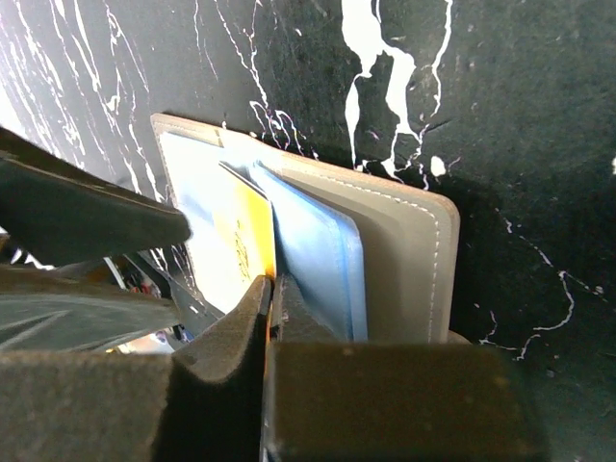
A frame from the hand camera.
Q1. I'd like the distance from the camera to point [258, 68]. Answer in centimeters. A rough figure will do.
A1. 13

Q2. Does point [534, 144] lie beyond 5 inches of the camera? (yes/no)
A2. no

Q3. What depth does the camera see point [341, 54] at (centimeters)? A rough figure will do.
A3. 10

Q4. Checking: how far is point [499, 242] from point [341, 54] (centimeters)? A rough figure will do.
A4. 6

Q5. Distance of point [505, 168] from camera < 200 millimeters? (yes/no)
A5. yes

